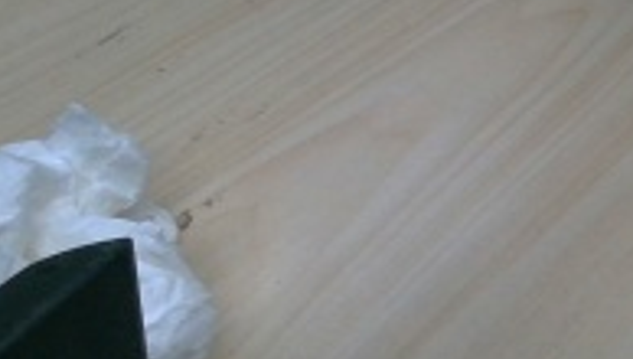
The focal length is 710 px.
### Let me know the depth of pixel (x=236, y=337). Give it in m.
The scene depth at pixel (x=236, y=337) is 0.186 metres.

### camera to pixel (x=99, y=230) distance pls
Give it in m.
In this image, the depth of pixel (x=99, y=230) is roughly 0.162 metres.

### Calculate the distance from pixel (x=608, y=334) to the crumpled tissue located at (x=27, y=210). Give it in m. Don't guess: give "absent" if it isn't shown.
The direct distance between pixel (x=608, y=334) and the crumpled tissue located at (x=27, y=210) works out to 0.138 metres.

